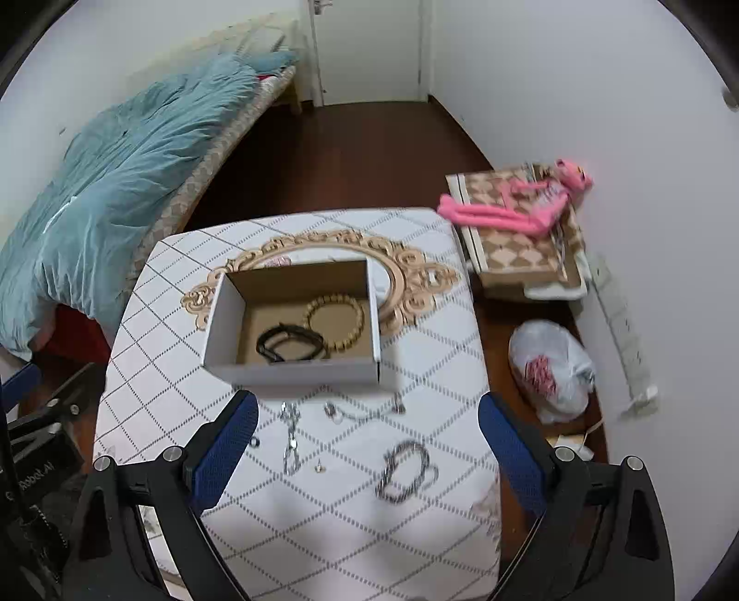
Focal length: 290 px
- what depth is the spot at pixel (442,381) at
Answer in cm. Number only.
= 30.9
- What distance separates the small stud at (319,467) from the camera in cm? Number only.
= 26.6
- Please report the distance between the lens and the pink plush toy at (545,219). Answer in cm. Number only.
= 59.9
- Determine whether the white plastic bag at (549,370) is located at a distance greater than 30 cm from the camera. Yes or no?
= yes
